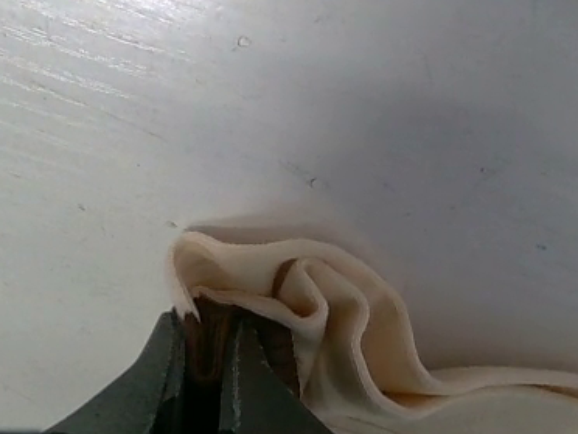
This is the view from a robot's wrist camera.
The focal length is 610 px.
Q1. For my depth test, please say which of the spot at pixel <33, 234> and the spot at pixel <490, 91> is the farther object.
A1. the spot at pixel <33, 234>

Q2. what's the real distance the spot at pixel <400, 170> to the spot at pixel <261, 283>
A2. 4.6 cm

Q3. Estimate the camera's range to the spot at pixel <38, 316>.
A3. 17.0 cm

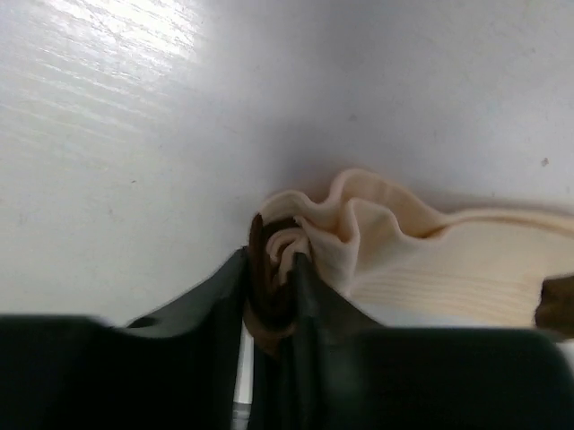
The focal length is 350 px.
Q4. For my depth test, please say which of the spot at pixel <561, 312> and the spot at pixel <27, 64> is the farther object.
A4. the spot at pixel <561, 312>

Q5. what's the real distance the spot at pixel <27, 64> to the spot at pixel <230, 192>
A5. 8.1 cm

Q6. Estimate the camera's range to the spot at pixel <436, 88>.
A6. 12.4 cm

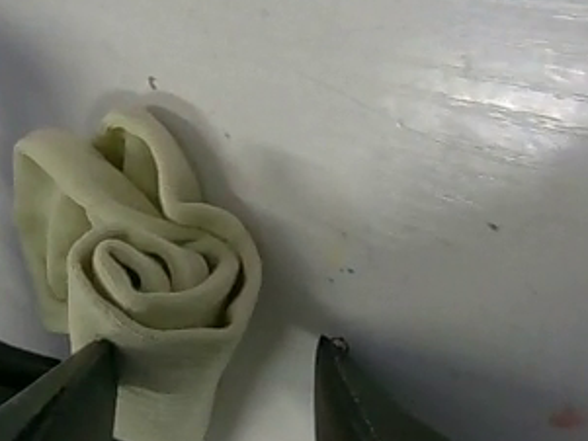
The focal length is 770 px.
Q7. For my depth test, please say which of the spot at pixel <69, 24> and the spot at pixel <198, 73> is the farther object.
A7. the spot at pixel <69, 24>

Q8. what's the real distance the spot at pixel <124, 151> to the spot at pixel <198, 73>
A8. 2.8 cm

Q9. Estimate the camera's range to the spot at pixel <356, 297>.
A9. 13.9 cm

